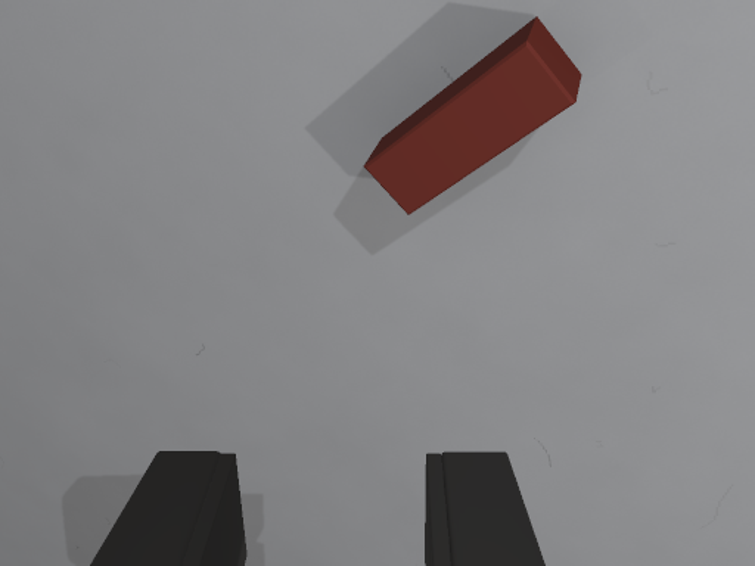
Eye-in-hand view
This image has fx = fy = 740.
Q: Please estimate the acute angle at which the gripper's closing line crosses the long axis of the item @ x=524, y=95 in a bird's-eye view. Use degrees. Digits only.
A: 43
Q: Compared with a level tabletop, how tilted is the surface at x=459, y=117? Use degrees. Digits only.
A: 0
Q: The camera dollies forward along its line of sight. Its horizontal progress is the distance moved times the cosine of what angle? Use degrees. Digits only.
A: 49
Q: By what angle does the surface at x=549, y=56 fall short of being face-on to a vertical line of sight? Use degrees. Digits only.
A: 89
